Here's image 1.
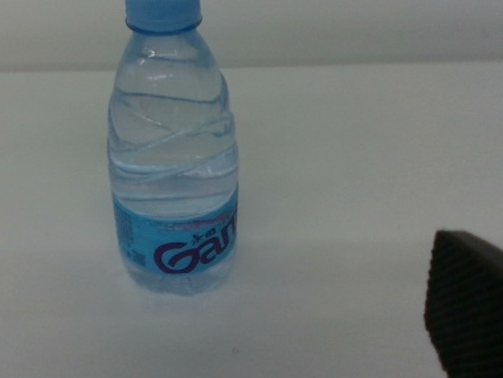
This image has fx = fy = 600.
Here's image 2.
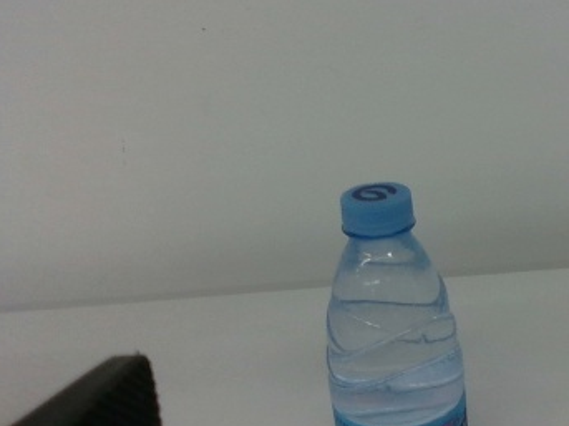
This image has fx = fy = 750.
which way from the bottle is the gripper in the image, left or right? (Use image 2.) right
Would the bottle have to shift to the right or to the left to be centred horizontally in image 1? right
